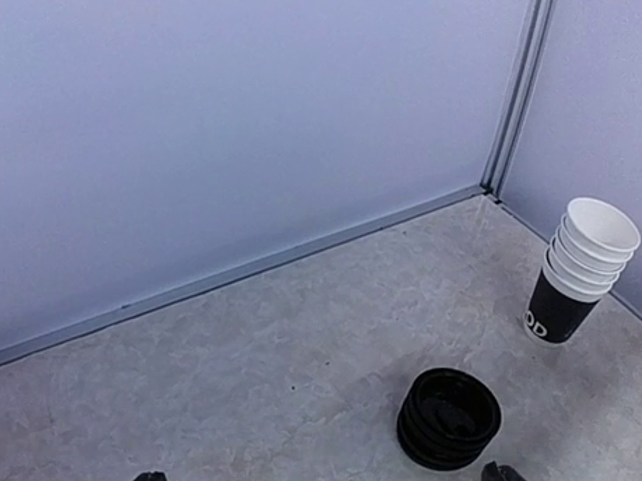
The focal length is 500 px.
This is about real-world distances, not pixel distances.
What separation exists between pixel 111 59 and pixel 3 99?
105mm

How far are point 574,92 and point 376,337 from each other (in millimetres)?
496

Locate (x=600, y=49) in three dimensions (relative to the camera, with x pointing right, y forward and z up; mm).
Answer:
(414, 616, 285)

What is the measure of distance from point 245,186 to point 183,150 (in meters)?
0.10

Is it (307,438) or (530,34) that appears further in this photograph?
(530,34)

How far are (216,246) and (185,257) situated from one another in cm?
4.2

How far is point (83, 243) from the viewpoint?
493 millimetres

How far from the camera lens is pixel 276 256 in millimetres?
653

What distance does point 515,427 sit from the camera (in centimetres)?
46.7

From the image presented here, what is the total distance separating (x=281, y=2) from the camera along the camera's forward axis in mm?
463

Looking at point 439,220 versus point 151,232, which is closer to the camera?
point 151,232

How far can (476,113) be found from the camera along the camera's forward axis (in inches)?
29.25

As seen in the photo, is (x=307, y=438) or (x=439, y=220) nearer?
(x=307, y=438)

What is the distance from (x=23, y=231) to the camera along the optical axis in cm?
44.1

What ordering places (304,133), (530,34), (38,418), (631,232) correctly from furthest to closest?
(530,34)
(304,133)
(631,232)
(38,418)

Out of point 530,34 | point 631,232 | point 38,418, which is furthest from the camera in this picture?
point 530,34

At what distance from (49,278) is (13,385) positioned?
12.5 centimetres

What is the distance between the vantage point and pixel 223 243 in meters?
0.61

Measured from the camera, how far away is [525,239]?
2.390ft

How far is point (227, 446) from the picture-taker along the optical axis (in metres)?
0.43

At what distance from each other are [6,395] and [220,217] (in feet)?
1.06

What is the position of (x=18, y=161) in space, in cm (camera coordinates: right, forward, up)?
(-28.3, 40.1, 7.6)

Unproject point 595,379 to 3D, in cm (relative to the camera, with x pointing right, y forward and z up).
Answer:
(33.2, 51.9, -16.6)
